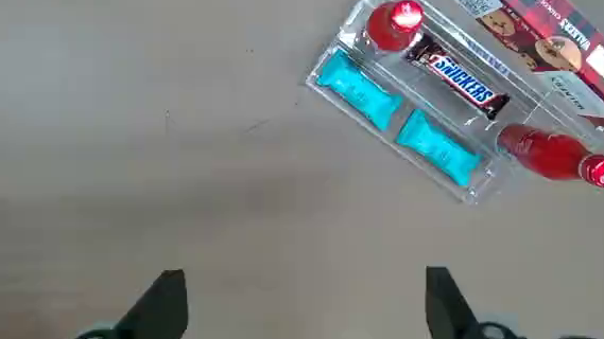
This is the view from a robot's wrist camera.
how much do we shift the wrist sideways to center the fingers on the red bottle seen at (551, 155)
In mm, please. Reply in plain English.
Answer:
Probably 237 mm right.
With 500 mm more along my pointing direction, would I still be short of the red bottle seen at (551, 155)?
Answer:
no
